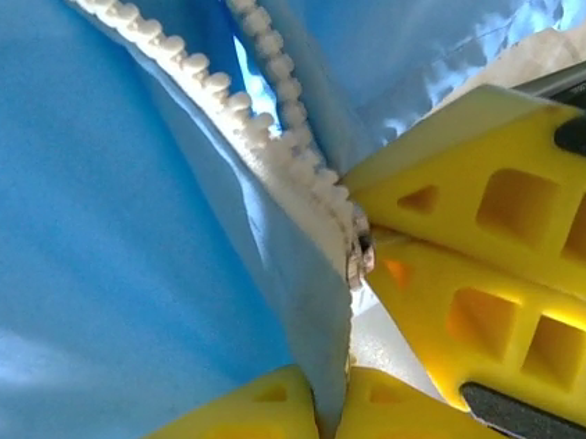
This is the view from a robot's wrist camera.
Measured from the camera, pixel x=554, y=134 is 2.9 in away.
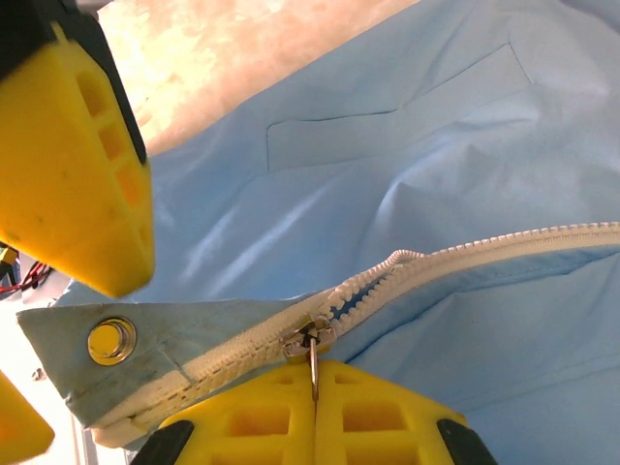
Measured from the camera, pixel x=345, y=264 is 8.7 in away.
